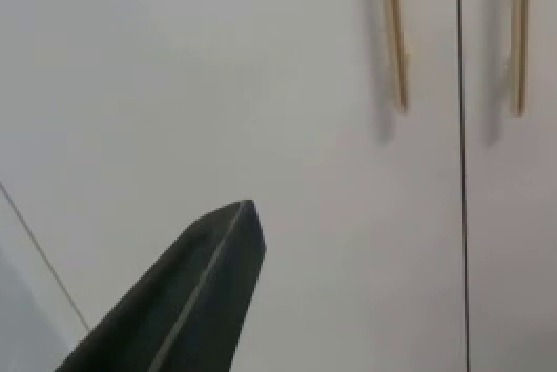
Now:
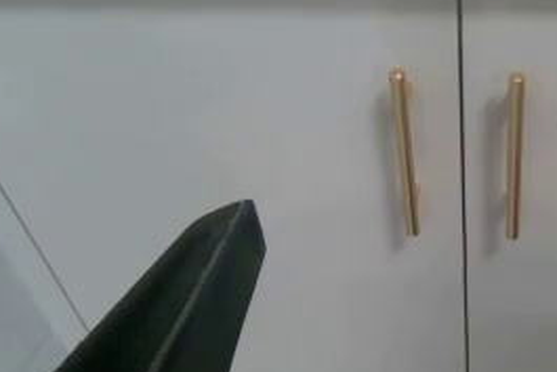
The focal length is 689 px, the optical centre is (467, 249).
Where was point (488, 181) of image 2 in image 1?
[489, 45]
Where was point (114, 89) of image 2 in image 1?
out of view
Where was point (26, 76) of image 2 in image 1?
out of view
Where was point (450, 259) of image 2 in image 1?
[446, 150]
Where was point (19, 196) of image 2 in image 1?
out of view
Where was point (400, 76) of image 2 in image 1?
out of view
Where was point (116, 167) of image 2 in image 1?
[60, 33]
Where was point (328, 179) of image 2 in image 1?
[305, 45]
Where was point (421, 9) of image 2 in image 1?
out of view
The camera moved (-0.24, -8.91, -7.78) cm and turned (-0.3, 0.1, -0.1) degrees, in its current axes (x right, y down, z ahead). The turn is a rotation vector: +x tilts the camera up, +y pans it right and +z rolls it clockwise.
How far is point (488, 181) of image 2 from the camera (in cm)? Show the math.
Match in image 1: (489, 45)
Lens distortion: small
Corrected for the turn = (489, 45) rotated by (0.3, -0.1, 0.1) degrees = (488, 41)
Parallax in y = 41 − 181 = -140 px
Pixels from centre = 41 − 249 = -208 px
Depth = (focal length × move down − pixels from centre × move ahead) / parallax = (689 × (-8.91) − (-208) × (-7.78)) / (-140) = (-6138.99 − 1618.24) / (-140) = -7757.23 / (-140) = 55.4 cm
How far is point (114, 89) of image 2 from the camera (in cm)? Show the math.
Match in image 1: out of view, so can't triangulate
Estimated depth ≈ 50.6 cm
